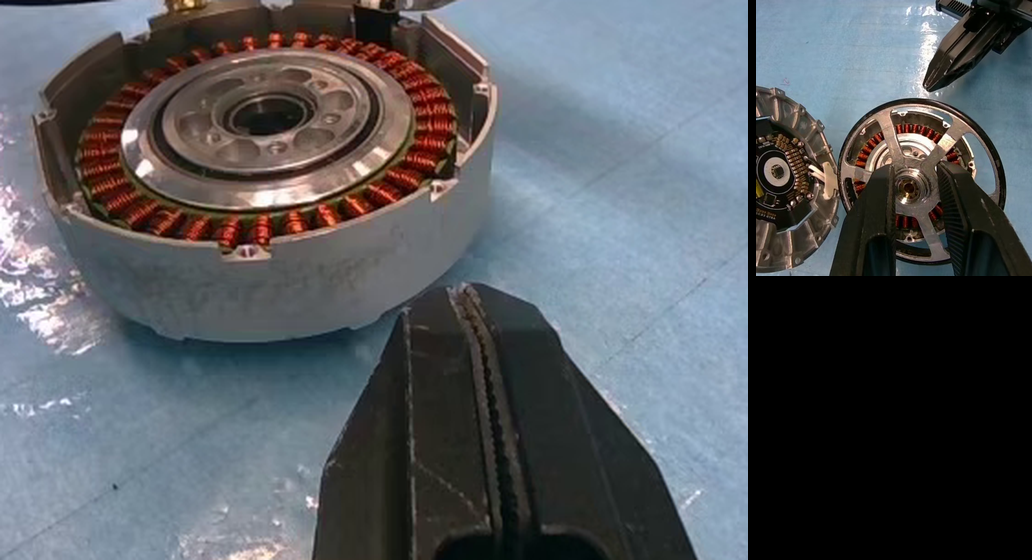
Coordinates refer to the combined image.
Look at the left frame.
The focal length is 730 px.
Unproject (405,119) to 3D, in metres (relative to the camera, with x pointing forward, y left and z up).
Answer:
(0.154, -0.007, 0.034)

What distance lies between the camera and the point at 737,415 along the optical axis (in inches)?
5.28

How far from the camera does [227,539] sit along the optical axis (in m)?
0.12

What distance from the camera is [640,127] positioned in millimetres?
195

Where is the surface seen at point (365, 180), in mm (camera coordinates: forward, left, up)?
(142, 1, 20)

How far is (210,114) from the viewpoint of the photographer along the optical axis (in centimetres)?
15.7

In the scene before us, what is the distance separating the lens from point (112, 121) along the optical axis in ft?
0.52

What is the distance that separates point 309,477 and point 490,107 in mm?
80

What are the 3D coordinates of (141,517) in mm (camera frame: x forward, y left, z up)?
(127, 39, -40)

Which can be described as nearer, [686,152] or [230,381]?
[230,381]

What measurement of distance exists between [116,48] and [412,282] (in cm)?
9.3

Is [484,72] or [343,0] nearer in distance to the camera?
[484,72]

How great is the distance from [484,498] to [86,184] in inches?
4.40

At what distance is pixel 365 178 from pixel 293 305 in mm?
29

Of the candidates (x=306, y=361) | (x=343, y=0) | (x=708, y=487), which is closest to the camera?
(x=708, y=487)

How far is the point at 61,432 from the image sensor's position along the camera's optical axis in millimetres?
138

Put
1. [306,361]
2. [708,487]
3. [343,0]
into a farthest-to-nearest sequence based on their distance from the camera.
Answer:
[343,0] > [306,361] > [708,487]

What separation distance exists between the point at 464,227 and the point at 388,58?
55 mm

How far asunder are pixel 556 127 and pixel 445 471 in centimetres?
15.1

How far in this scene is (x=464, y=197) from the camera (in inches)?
5.53

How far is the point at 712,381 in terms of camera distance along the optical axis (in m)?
0.14

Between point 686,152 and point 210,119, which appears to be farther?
point 686,152

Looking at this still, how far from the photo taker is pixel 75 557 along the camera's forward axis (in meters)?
0.12
